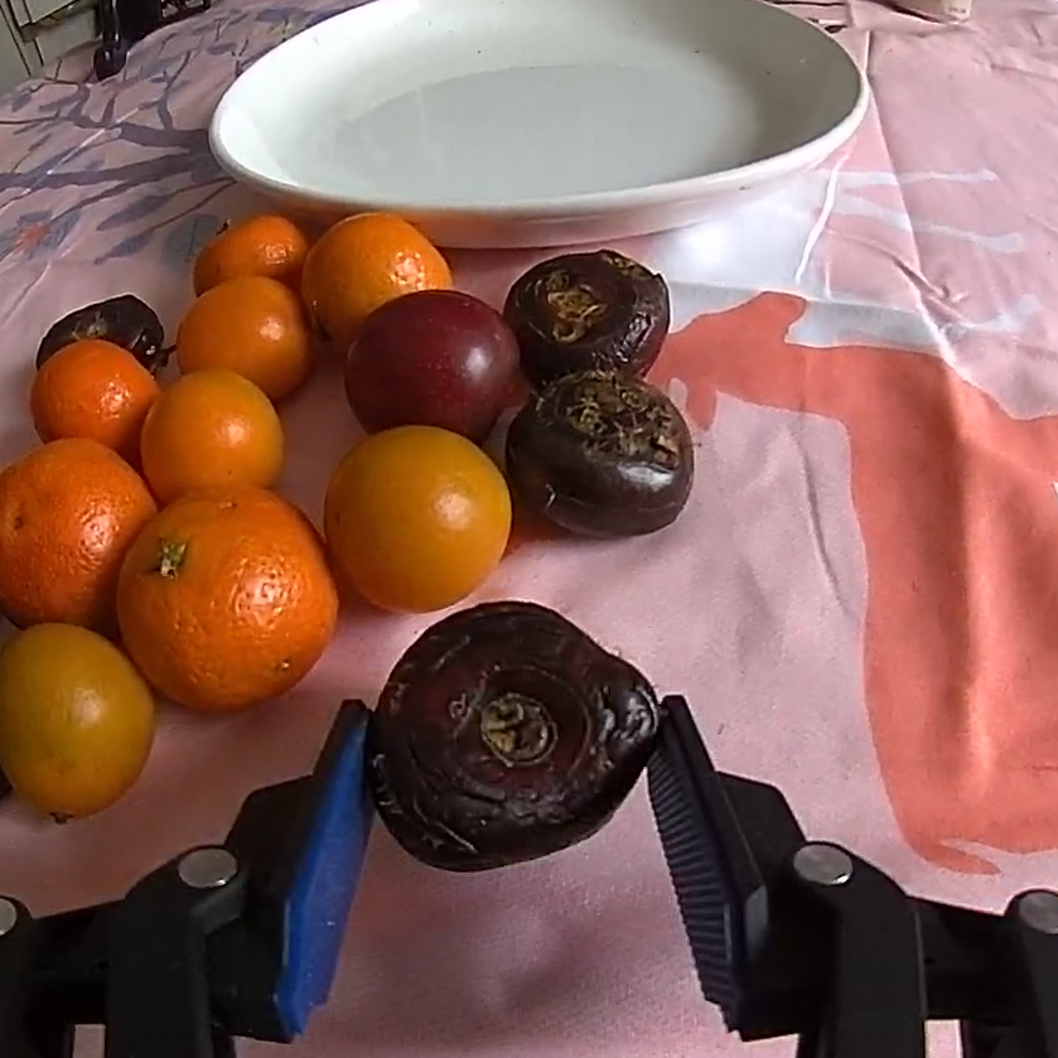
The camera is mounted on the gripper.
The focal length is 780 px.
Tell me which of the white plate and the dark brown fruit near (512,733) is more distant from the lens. the white plate
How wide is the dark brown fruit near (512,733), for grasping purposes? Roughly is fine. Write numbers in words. four centimetres
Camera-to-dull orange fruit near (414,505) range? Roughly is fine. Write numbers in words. fourteen centimetres
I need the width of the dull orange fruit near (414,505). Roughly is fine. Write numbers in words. three centimetres
